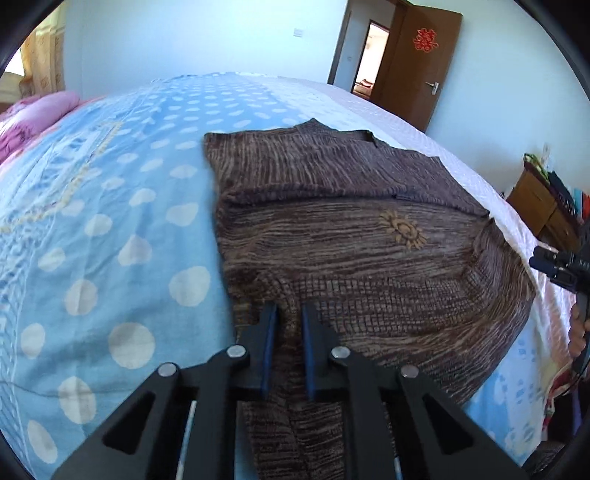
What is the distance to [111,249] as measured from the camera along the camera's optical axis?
0.432 feet

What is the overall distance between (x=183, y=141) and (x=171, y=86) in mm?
611

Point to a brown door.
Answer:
(420, 63)

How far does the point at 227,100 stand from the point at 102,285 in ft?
1.631

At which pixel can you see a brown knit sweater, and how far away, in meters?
[369, 236], 0.175 meters

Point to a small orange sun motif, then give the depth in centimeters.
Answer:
(404, 231), 18.9 centimeters

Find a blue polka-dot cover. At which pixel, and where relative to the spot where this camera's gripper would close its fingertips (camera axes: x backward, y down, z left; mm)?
[111, 222], offset (-18, -60, 151)

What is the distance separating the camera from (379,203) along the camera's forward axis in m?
0.213

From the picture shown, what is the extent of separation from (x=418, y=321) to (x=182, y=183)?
0.761ft

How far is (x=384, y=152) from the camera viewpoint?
320 mm

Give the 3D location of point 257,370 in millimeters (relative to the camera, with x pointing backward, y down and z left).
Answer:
(-70, 41, 11)

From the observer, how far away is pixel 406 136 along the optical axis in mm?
506

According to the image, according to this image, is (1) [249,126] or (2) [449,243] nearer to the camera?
(2) [449,243]

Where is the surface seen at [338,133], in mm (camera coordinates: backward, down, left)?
(-342, -202, -87)

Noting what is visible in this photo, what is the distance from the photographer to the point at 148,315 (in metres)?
0.109

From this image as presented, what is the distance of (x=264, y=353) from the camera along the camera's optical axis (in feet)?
0.256

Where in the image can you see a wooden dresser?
(546, 211)

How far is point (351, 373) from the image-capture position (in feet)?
0.206

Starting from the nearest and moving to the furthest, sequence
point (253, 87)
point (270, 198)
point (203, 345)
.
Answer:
point (203, 345)
point (270, 198)
point (253, 87)

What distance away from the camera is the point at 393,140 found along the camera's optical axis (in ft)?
1.410

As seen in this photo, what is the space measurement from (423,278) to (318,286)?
90mm

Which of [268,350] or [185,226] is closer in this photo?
[268,350]
